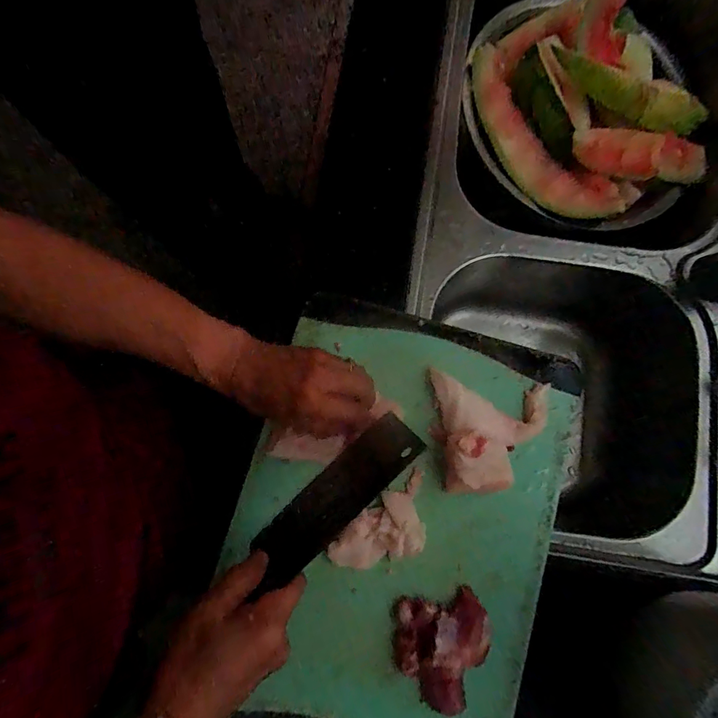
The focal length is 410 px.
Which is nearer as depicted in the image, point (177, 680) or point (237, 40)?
point (177, 680)

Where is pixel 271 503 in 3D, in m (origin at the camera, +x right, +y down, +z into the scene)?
(-0.086, 0.143, 0.408)

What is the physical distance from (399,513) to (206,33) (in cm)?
70.7

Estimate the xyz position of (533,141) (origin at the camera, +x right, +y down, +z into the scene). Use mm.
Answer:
(237, -295, 560)

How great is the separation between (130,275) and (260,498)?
0.771 feet

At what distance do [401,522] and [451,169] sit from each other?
1.358 feet

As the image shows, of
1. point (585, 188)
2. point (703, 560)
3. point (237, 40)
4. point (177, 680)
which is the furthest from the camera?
point (237, 40)

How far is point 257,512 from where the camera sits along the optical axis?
40.6 cm

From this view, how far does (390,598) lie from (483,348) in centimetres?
26.2

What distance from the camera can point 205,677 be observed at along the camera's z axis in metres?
0.27

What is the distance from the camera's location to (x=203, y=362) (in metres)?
0.34

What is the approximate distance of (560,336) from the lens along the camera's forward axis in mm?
632

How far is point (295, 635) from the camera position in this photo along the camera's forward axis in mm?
387

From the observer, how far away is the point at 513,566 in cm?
39.4

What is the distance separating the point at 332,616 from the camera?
0.39 m

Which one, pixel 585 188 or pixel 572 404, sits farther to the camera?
pixel 585 188

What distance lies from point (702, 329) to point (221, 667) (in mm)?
579

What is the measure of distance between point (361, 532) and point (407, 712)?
0.16 m

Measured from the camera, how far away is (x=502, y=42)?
605 millimetres

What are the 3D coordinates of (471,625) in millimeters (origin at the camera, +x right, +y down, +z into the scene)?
(100, 236, 366)

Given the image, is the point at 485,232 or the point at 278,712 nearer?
the point at 278,712

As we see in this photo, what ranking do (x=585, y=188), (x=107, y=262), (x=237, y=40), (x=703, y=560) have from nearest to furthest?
(x=107, y=262) < (x=703, y=560) < (x=585, y=188) < (x=237, y=40)

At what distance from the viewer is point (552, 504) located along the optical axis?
39.9 centimetres
